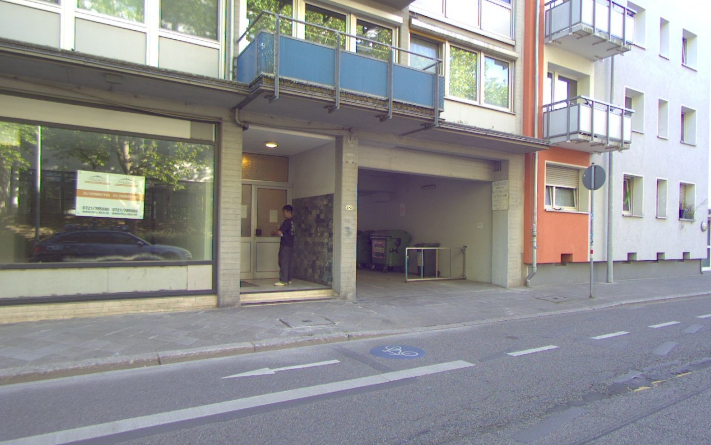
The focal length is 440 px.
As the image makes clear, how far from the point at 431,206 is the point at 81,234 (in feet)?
48.9

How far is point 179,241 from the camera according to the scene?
1082 cm

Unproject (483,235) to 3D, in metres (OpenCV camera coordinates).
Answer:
(3.72, 0.35, 13.08)

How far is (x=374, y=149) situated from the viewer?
34.7 ft

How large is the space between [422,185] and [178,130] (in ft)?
30.6

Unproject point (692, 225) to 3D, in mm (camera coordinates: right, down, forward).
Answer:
(13054, 116, 17731)

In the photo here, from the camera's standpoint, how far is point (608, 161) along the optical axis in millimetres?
14245

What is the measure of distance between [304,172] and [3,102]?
19.6 ft

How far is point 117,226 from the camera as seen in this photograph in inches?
768

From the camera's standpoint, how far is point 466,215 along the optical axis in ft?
44.9

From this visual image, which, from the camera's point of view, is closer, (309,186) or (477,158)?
(309,186)

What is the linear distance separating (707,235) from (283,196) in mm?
18704

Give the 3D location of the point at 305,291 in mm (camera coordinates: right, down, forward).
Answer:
(-1057, 1397, 9328)

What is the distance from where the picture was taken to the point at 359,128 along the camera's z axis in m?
9.70

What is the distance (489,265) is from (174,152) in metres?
8.71

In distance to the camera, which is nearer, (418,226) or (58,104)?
(58,104)

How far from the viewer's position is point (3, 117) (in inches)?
253

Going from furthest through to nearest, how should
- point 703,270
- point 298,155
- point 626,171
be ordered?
point 703,270, point 626,171, point 298,155

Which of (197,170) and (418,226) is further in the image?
(418,226)

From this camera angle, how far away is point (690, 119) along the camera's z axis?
1770cm

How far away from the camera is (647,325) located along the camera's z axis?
7857 millimetres

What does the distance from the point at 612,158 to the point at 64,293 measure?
15.4 metres

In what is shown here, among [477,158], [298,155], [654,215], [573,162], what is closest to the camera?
[298,155]
